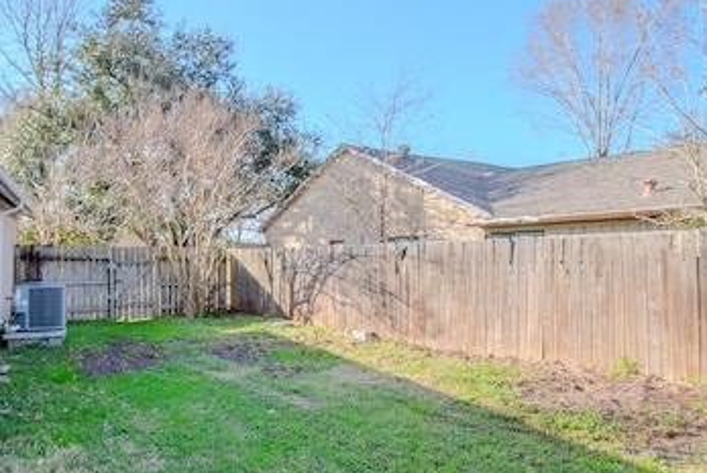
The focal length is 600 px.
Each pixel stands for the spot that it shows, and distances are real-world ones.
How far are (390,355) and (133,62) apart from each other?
43.9 ft

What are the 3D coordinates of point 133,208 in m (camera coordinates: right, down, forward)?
(-5.78, -0.72, 15.26)

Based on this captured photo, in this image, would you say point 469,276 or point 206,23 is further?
point 206,23

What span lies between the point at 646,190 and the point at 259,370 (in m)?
9.46

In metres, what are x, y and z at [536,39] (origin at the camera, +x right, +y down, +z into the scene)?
(5.96, -6.49, 21.19)

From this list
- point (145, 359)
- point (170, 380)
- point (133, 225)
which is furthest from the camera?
point (133, 225)

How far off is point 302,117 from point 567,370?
46.9 feet

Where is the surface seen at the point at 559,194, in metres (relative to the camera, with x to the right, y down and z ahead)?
(4.67, -0.93, 14.58)

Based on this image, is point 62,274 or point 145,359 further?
point 62,274

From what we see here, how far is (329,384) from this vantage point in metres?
6.84

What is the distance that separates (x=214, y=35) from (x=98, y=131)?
5.27 m

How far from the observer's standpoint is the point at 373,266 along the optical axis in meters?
11.2

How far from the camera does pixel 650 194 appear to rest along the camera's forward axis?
13.0 metres

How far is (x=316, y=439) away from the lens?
4.63 meters

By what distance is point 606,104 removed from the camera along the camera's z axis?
809 inches

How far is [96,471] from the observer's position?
3.69 meters

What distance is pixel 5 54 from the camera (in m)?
17.7

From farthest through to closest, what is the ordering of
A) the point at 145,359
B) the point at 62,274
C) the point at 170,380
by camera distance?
the point at 62,274
the point at 145,359
the point at 170,380

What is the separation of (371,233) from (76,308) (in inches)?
307

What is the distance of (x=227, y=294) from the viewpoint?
15445 mm

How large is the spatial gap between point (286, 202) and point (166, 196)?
5.62m

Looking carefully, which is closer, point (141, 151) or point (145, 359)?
point (145, 359)

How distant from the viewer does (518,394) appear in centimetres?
645
